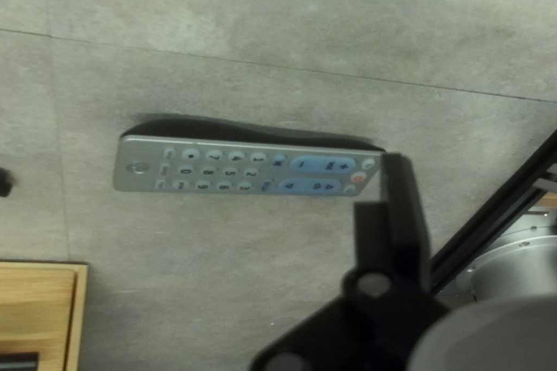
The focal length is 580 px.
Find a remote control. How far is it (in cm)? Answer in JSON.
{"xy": [183, 155], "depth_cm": 30.3}
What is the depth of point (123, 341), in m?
0.580
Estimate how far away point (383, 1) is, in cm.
27.5
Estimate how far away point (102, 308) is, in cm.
50.6
